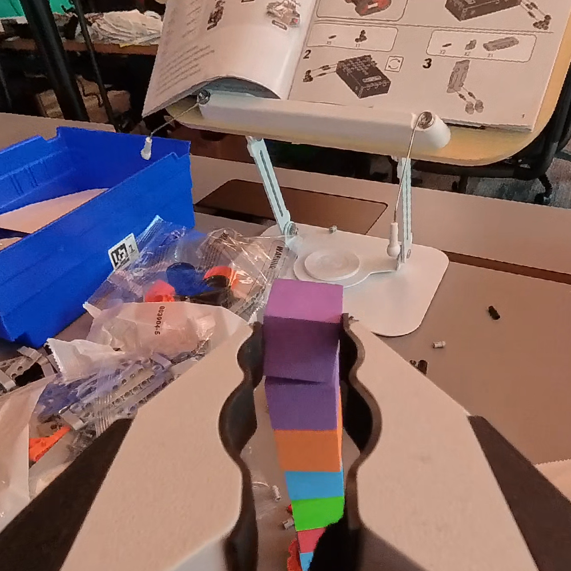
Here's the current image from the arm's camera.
camera proximity the point at (433, 171) vs the point at (530, 220) - the point at (530, 220)
the purple block located at (302, 333) or the table located at (555, 355) farther away - the table
est. distance the table located at (555, 355) to the tall block tower located at (312, 450) - 0.307 meters
